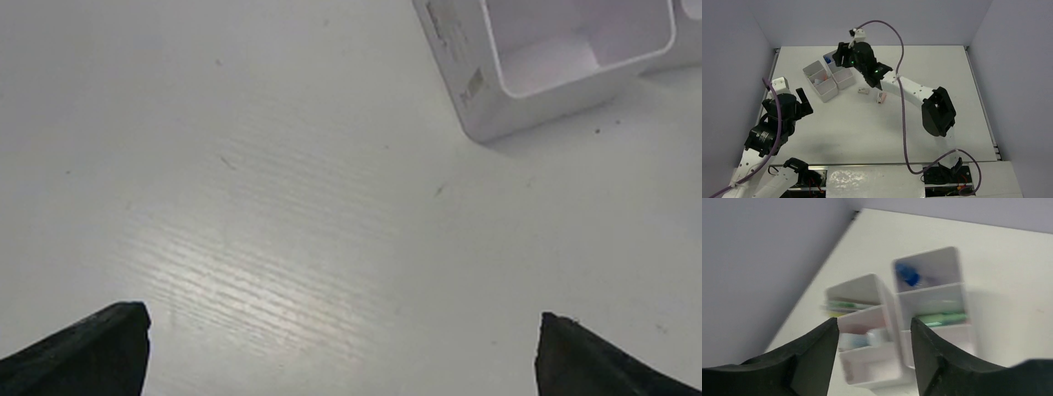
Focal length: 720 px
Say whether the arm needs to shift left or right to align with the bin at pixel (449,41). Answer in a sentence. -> Relative to the end effector, the bin at pixel (449,41) falls on the right.
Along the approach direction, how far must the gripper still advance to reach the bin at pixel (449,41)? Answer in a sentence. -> The forward distance from the fingertips along the gripper's pointing direction to the bin at pixel (449,41) is 0.236 metres.
